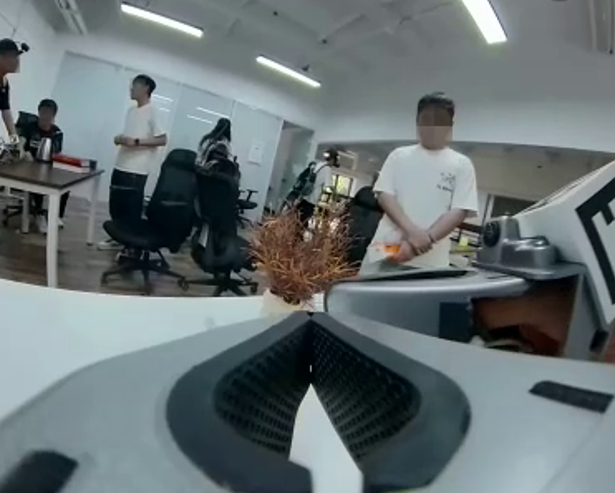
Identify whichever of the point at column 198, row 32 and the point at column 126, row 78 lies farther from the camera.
the point at column 126, row 78
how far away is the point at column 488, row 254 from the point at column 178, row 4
5.26 m
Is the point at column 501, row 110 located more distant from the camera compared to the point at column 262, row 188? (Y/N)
N
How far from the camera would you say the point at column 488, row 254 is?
0.16 m
